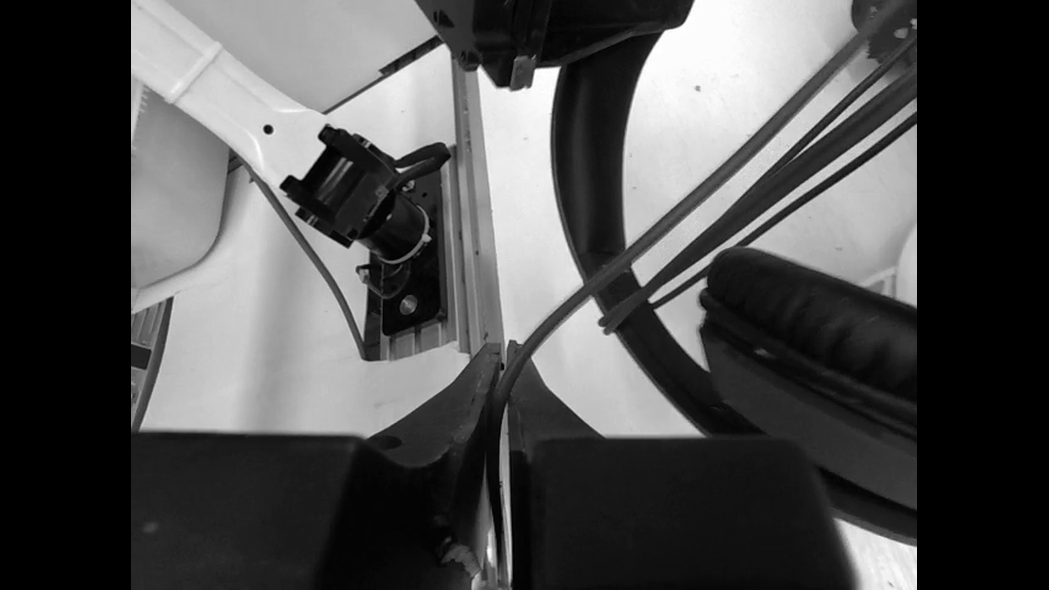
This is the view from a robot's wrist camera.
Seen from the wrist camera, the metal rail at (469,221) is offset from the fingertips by 2.0 inches left.
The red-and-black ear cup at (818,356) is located 3.4 inches from the end effector's fingertips.
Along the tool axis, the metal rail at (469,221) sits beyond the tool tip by 11.5 inches.
